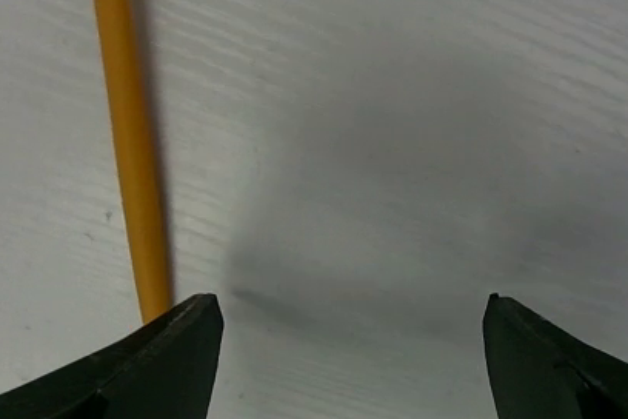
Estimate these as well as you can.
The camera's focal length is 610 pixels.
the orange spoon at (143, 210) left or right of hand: Left.
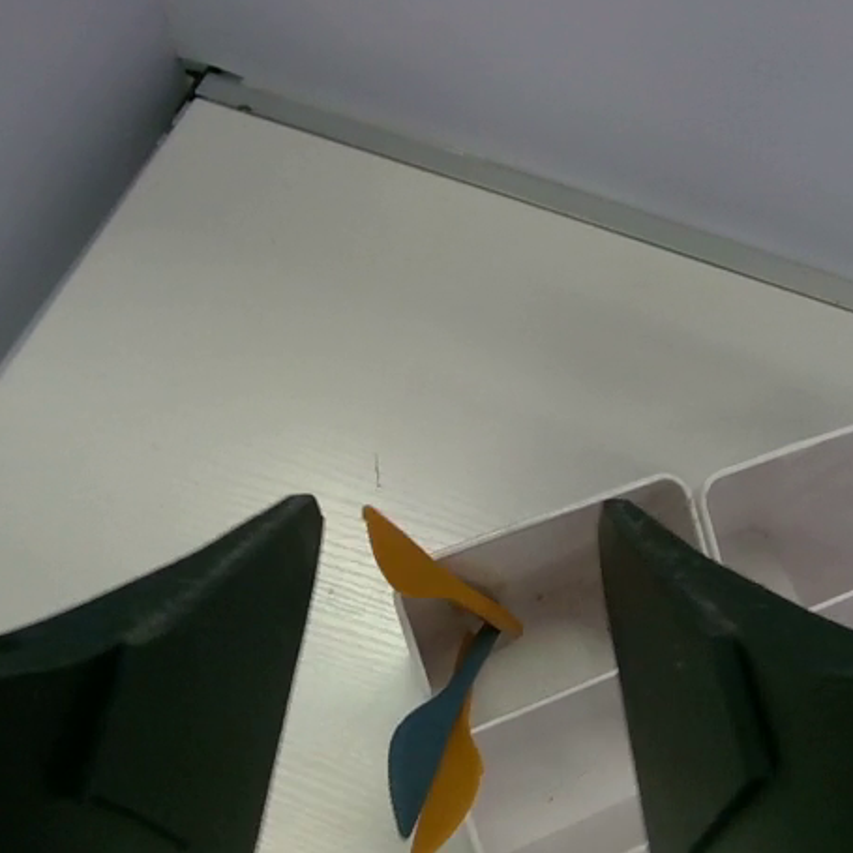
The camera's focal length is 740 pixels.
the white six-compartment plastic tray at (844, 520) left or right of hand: Right.
